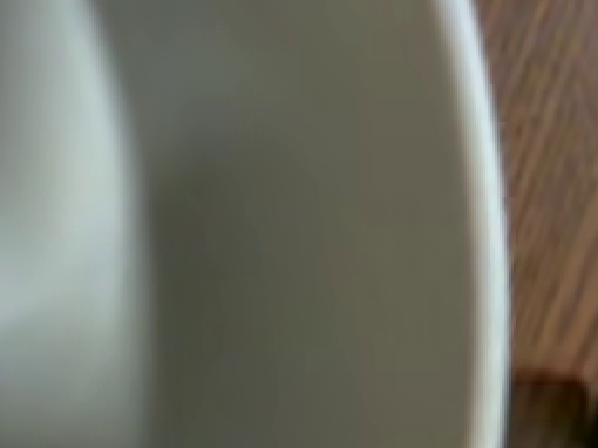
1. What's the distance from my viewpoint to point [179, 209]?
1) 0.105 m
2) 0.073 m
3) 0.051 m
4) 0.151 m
1) 0.105 m
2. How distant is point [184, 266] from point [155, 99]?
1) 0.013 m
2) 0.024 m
2) 0.024 m
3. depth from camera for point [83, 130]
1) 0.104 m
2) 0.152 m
1) 0.104 m
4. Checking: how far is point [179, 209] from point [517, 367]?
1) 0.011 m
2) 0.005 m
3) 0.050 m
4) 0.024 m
3) 0.050 m
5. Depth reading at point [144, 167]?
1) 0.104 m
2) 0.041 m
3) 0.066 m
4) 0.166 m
1) 0.104 m
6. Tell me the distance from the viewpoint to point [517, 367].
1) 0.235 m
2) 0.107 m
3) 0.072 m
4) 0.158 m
2) 0.107 m
